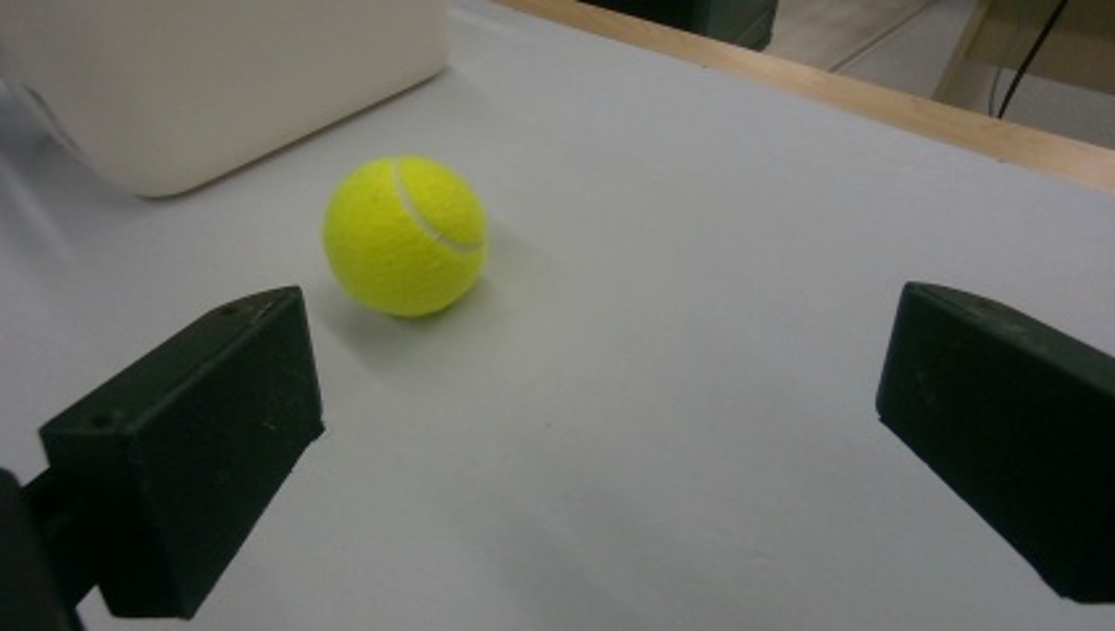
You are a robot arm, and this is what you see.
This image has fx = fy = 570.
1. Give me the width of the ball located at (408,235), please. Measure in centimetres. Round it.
Best guess: 6 centimetres.
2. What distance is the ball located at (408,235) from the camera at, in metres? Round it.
It's 0.21 metres away.
